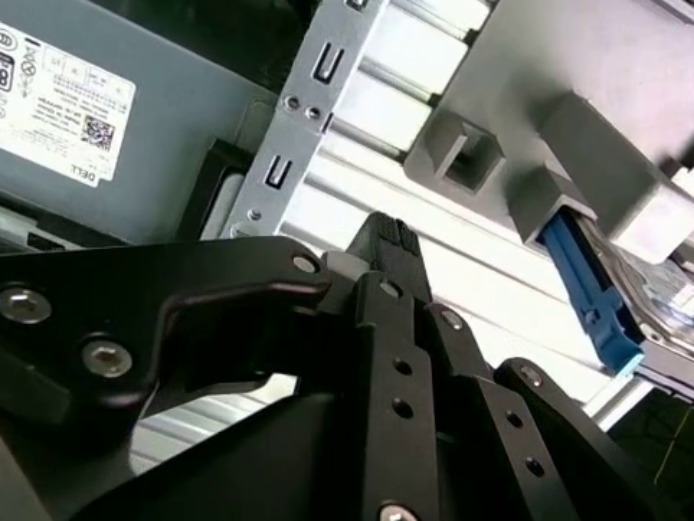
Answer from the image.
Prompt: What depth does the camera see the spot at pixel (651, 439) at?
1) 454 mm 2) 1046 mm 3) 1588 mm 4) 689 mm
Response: 3)

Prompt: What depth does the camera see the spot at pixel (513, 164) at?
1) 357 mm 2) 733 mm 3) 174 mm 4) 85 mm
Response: 1)

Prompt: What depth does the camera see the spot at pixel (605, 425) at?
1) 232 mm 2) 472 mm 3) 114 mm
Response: 2)

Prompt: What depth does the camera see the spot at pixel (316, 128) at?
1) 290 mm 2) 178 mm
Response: 2)

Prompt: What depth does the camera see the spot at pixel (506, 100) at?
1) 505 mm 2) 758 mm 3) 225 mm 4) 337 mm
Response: 4)

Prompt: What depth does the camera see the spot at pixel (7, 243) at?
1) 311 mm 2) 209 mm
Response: 2)

